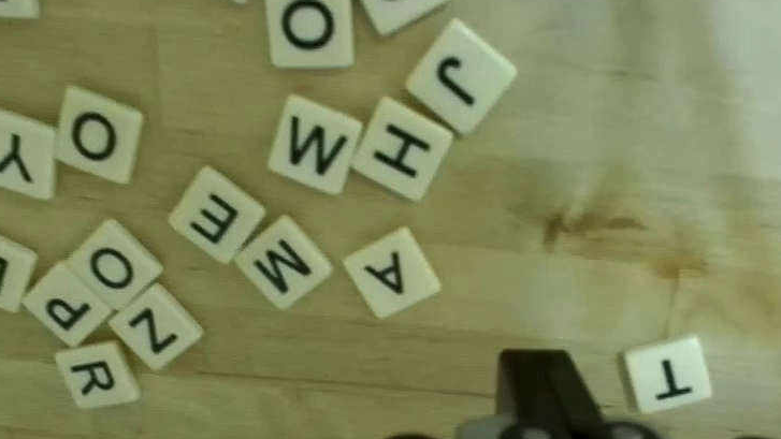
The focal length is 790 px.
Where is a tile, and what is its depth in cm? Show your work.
Location: (461, 79)
Edges: (434, 112), (488, 44)
Size in the image = sqrt((488 - 434)**2 + (112 - 44)**2) = 87 px
Physical size ~ 1.9 cm
Distance from the camera = focal length * physical size / size in the image = 790 * 1.9 / 87 = 17.3 cm
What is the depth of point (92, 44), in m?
0.186
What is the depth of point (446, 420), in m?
0.221
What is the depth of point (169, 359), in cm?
21.7
